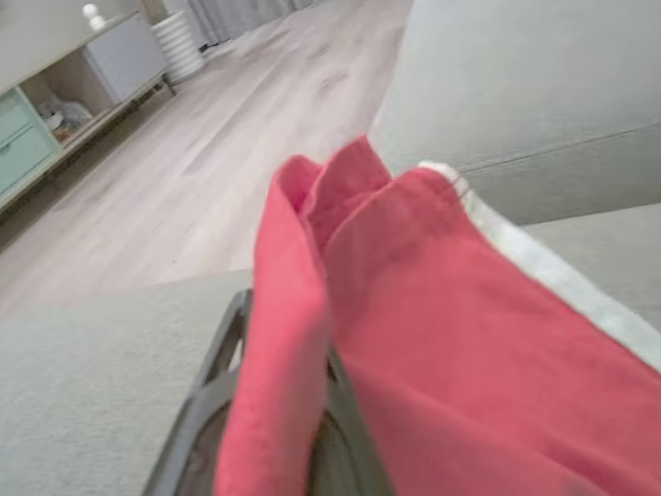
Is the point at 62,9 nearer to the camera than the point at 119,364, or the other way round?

The point at 119,364.

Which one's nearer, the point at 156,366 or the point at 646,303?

The point at 646,303.

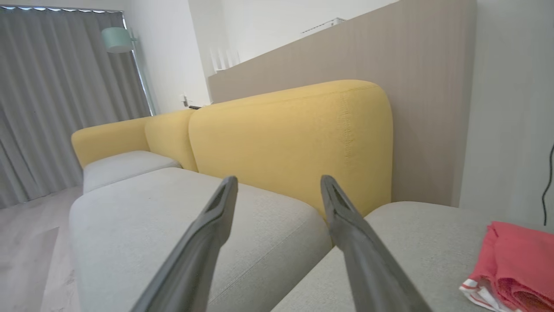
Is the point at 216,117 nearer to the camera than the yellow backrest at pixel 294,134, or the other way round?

The yellow backrest at pixel 294,134.

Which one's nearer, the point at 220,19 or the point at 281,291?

The point at 281,291.

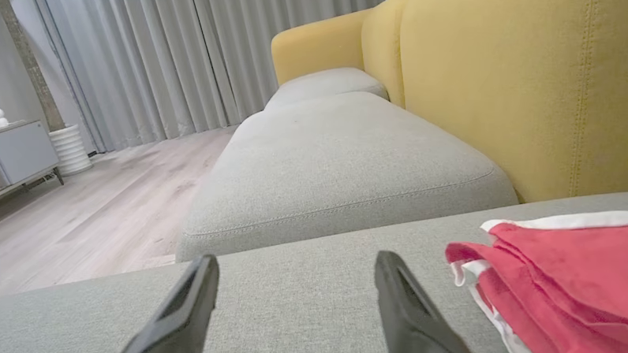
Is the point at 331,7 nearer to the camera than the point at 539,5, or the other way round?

The point at 539,5.

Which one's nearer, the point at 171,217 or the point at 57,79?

The point at 171,217.

